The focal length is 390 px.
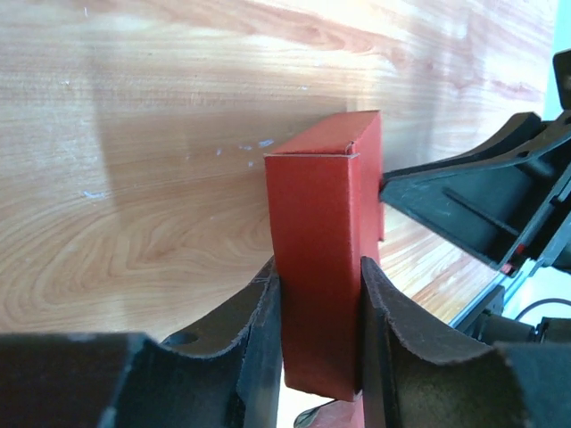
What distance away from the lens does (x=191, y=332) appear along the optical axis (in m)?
0.078

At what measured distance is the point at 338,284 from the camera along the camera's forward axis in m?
0.111

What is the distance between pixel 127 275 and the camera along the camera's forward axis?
0.491 feet

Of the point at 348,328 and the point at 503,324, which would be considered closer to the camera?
the point at 348,328

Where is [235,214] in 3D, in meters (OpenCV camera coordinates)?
(-0.022, 0.000, 0.180)

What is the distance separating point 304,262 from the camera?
113mm

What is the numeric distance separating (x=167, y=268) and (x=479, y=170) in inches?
6.65

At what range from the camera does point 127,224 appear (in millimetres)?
146

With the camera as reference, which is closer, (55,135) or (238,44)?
(55,135)

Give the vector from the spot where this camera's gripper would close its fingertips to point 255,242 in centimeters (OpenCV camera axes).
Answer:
(-2.8, -0.5, 4.3)

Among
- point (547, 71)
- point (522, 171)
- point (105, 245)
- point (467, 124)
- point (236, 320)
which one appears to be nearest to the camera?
point (236, 320)

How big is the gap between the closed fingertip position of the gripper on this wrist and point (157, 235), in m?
0.065

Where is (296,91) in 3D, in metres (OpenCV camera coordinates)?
(0.006, -0.062, 0.195)

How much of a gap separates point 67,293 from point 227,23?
0.118m

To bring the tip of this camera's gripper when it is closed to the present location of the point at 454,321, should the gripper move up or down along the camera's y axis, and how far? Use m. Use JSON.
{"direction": "down", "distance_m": 0.104}

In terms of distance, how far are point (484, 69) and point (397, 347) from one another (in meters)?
0.387

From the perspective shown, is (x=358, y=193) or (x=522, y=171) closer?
(x=358, y=193)

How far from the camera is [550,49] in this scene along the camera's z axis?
1.793ft

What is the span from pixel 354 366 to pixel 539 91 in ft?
1.956

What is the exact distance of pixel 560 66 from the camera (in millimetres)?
234

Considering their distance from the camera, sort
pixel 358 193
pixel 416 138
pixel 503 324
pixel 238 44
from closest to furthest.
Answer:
1. pixel 358 193
2. pixel 238 44
3. pixel 416 138
4. pixel 503 324

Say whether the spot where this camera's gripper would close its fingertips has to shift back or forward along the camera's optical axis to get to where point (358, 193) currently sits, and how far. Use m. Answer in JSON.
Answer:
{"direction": "back", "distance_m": 0.041}

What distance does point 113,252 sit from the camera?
145 millimetres

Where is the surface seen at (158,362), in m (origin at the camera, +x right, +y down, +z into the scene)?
(-0.012, 0.014, 0.037)

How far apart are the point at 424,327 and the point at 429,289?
0.984ft

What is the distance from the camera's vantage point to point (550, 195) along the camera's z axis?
199 mm

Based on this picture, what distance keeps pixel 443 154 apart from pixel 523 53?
247 millimetres
